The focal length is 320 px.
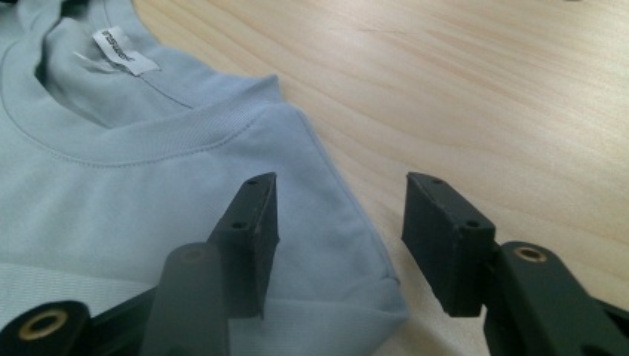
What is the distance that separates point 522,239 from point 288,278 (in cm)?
8.5

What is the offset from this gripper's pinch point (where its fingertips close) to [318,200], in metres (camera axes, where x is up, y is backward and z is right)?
(-0.001, 0.004, -0.007)

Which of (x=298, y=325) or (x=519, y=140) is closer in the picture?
(x=298, y=325)

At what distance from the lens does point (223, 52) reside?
0.554ft

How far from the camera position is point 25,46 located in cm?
16.6

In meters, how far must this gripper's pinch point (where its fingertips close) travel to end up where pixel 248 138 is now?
0.044

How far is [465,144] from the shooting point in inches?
5.34

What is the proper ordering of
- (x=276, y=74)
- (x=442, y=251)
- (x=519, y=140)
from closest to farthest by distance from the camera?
(x=442, y=251) → (x=519, y=140) → (x=276, y=74)

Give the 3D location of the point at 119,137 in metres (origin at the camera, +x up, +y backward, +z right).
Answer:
(0.017, -0.137, -0.083)

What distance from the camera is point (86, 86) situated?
0.150 m

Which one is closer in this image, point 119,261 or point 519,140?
point 119,261

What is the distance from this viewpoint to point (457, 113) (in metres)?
0.144

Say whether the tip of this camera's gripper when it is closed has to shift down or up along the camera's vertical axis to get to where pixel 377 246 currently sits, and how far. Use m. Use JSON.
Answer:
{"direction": "down", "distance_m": 0.018}

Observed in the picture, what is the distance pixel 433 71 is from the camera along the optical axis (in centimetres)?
15.7

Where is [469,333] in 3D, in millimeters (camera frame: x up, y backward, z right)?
(-49, -100, 49)

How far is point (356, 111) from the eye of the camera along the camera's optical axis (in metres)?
0.146

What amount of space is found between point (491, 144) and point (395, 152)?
41 mm

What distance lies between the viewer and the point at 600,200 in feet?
0.395

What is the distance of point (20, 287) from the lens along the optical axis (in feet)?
0.297

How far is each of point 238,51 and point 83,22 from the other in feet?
0.321

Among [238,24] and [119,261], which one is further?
[238,24]

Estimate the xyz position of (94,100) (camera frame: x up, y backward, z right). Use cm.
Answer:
(3.6, -14.8, -10.2)

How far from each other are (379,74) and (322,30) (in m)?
0.044

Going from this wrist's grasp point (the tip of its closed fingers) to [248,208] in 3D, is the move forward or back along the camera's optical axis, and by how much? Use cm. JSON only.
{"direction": "back", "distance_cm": 3.6}

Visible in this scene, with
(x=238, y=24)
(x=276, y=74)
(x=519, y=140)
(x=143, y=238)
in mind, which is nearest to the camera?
(x=143, y=238)

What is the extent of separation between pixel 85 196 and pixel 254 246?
0.246ft

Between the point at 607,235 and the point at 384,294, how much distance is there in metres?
0.089
